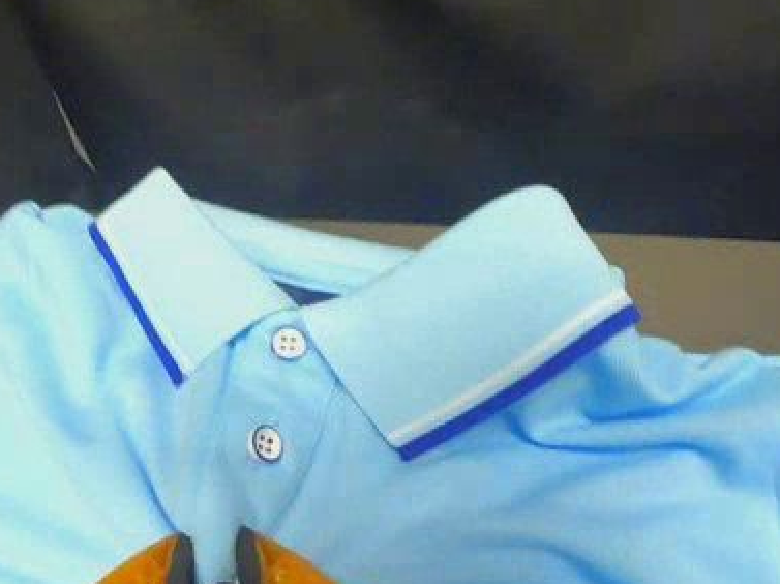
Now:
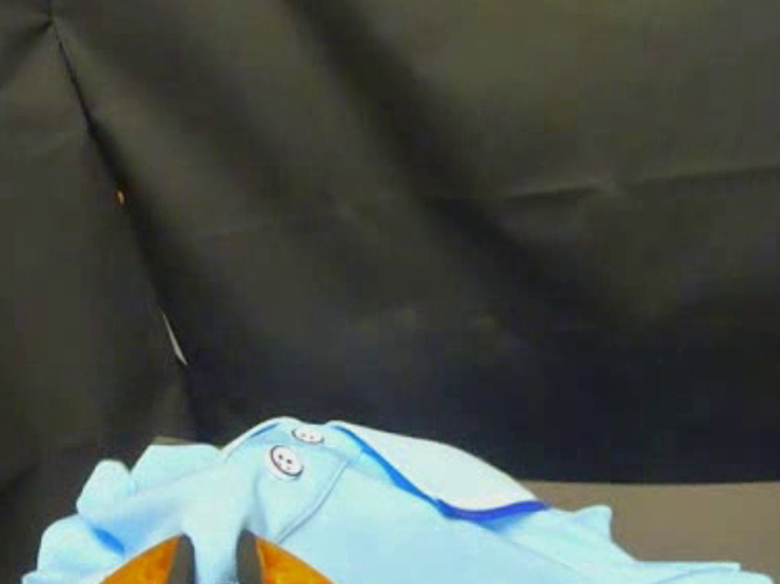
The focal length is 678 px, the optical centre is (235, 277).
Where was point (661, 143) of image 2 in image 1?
out of view
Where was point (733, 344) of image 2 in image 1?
[696, 145]
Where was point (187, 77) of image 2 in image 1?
out of view
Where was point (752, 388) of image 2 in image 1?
[717, 195]
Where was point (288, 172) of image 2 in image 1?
out of view
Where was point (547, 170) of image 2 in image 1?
out of view
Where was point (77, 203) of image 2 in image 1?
out of view
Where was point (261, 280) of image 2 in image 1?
[168, 73]
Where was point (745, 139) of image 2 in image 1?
out of view
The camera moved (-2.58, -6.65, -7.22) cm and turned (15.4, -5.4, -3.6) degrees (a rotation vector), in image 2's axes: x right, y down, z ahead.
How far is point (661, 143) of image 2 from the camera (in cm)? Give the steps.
In image 1: out of view, so can't triangulate
Depth by eye ~ 62.1 cm
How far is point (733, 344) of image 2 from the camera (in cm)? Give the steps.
In image 1: (696, 145)
Lens distortion: too large to triangulate
Depth by eye ~ 66.9 cm
